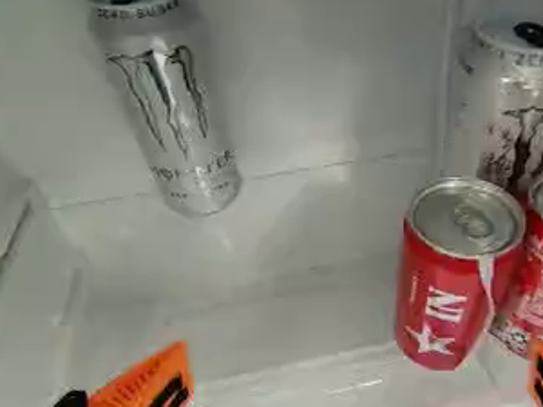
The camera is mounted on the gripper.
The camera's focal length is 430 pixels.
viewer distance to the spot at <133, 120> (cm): 32
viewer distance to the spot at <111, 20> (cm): 28
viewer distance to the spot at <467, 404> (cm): 22
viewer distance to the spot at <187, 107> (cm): 31
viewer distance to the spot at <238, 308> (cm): 48
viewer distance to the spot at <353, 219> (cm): 45
